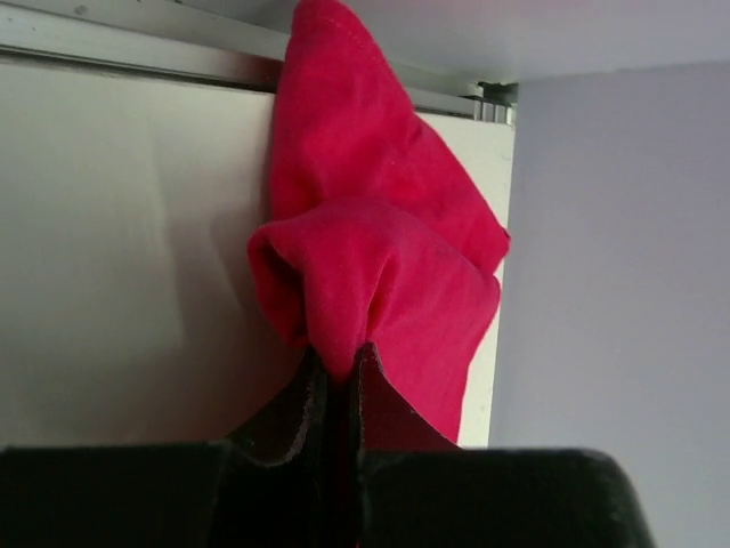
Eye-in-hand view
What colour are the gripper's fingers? The gripper's fingers are black.
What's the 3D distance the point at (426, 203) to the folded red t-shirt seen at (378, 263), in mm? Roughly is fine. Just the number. 63
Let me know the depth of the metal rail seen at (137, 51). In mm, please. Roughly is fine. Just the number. 117
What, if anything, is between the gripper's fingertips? The gripper is pinching a piece of soft fabric.
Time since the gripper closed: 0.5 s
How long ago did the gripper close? 0.5 s ago
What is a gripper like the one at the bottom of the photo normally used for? Grasping and moving objects
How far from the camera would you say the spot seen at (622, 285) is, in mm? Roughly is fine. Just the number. 368
